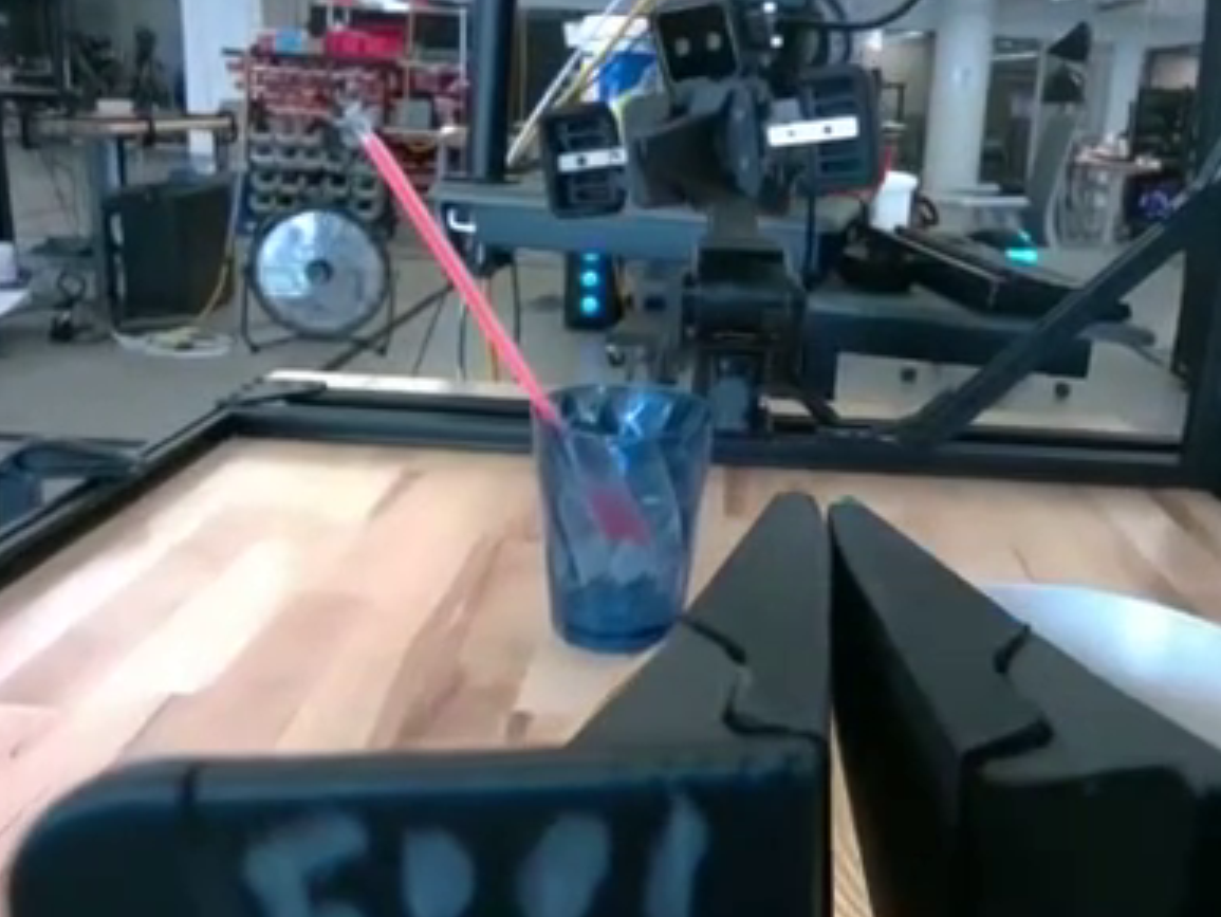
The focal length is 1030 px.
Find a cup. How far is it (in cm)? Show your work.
Position in the image: (623, 461)
Edge pixels: (621, 385), (621, 652)
Size in pixels = 652 - 385 = 267 px
Real size: about 11.6 cm
Depth = focal length * real size / size in pixels = 1030 * 11.6 / 267 = 44.7 cm
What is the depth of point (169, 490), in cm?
52.5
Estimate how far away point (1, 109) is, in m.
3.498
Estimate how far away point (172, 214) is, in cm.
347.3
